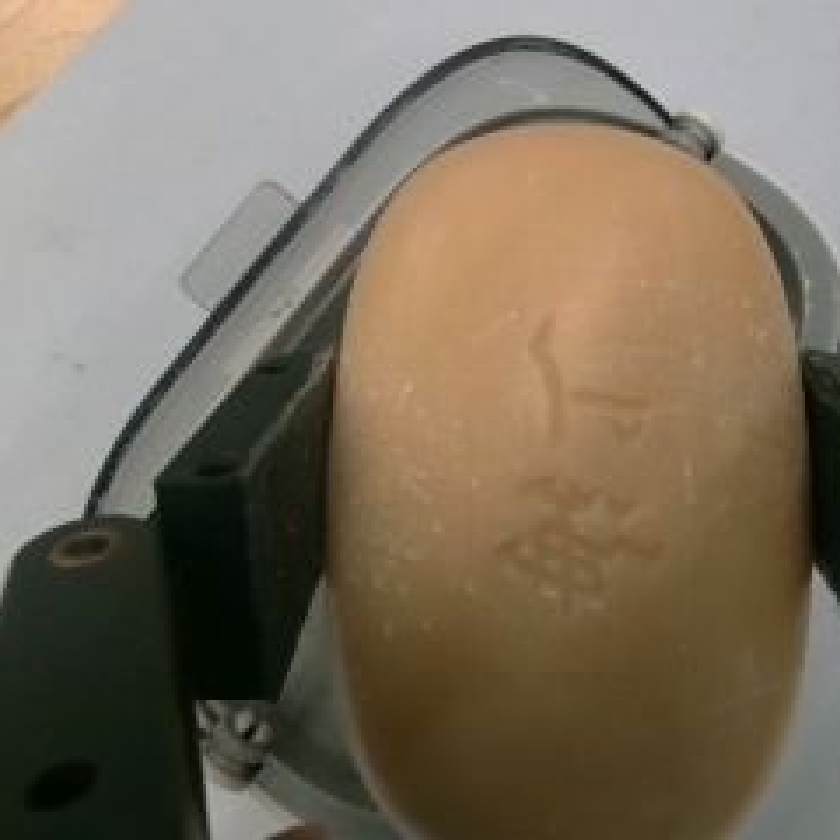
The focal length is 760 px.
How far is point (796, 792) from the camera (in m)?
0.16
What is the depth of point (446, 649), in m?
0.08
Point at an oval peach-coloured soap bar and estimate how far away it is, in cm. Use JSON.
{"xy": [568, 446], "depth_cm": 8.0}
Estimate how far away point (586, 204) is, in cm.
9.1
